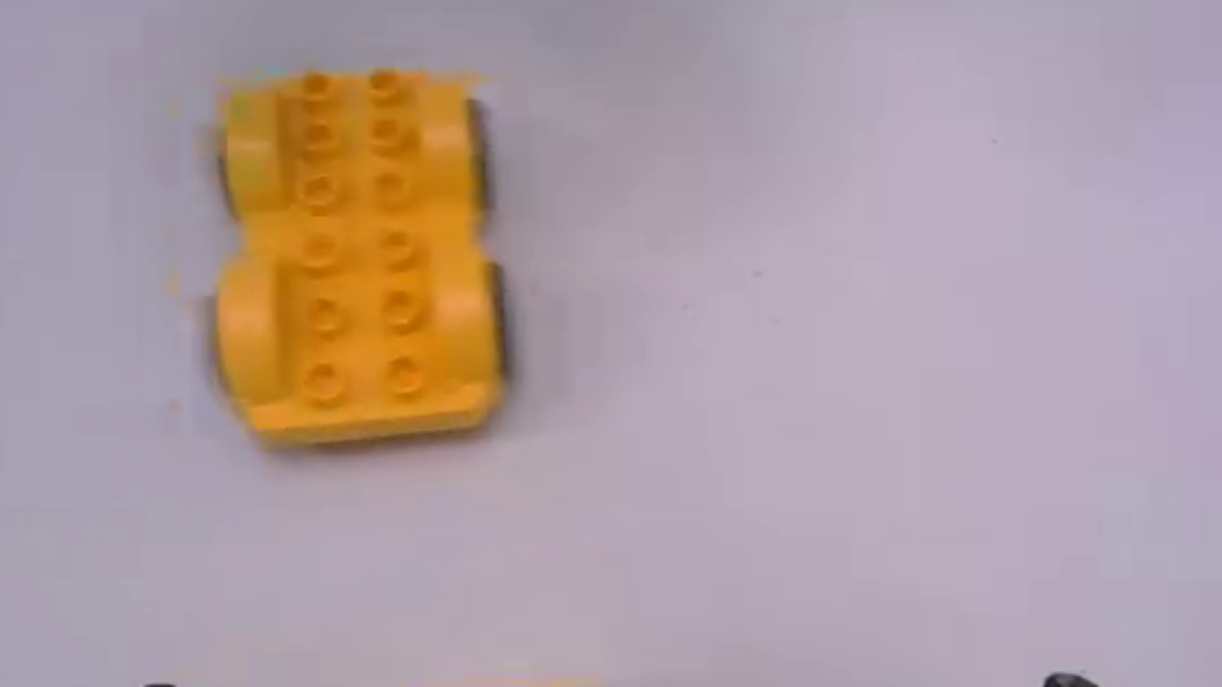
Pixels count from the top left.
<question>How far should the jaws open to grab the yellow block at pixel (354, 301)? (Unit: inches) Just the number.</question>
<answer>2.0</answer>
